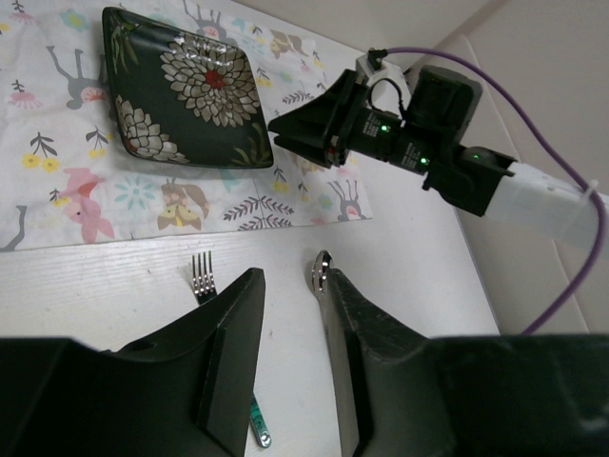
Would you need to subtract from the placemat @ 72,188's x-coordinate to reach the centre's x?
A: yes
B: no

B: no

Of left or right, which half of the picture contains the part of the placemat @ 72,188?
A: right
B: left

B: left

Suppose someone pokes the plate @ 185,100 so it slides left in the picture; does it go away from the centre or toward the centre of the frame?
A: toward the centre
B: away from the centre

B: away from the centre

